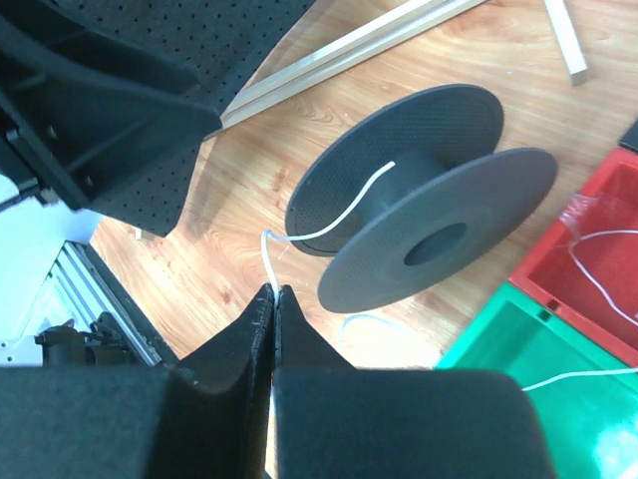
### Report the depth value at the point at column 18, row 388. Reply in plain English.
About 3.1cm from the camera.

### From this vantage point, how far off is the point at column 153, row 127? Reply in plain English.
Looks like 20.5cm.

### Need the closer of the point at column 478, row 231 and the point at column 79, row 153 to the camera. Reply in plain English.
The nearer one is the point at column 79, row 153.

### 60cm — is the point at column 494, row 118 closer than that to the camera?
Yes.

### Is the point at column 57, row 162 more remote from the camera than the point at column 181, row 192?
No.

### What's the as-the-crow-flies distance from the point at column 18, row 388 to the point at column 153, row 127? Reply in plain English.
Somewhere around 19.5cm.

